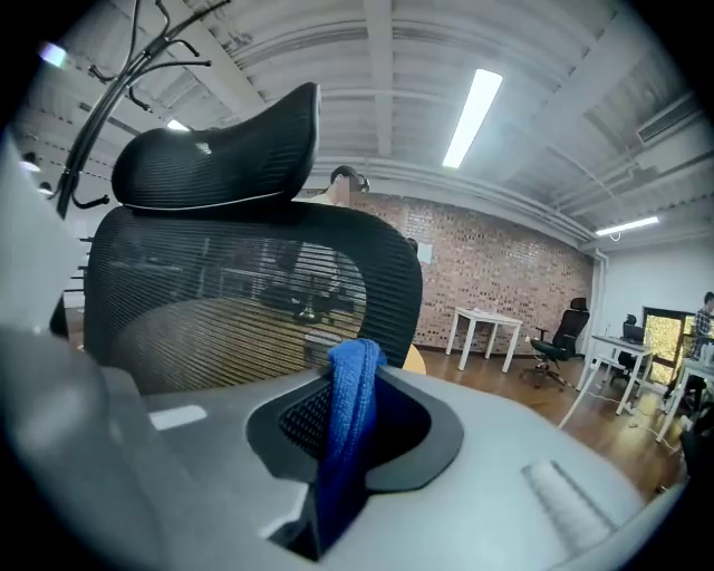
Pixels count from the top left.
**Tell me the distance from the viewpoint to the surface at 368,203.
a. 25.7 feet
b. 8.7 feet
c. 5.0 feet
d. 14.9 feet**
b

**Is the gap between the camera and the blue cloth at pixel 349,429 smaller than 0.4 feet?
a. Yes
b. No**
a

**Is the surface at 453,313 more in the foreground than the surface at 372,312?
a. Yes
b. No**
b

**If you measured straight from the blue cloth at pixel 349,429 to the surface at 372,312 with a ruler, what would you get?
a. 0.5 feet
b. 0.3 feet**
b

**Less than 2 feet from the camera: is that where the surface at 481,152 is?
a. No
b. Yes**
a

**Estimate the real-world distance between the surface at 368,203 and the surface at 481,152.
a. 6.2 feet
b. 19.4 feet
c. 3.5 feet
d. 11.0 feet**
a

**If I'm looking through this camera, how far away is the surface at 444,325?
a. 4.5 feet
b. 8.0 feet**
b

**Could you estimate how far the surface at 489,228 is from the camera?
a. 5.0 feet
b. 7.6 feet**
b

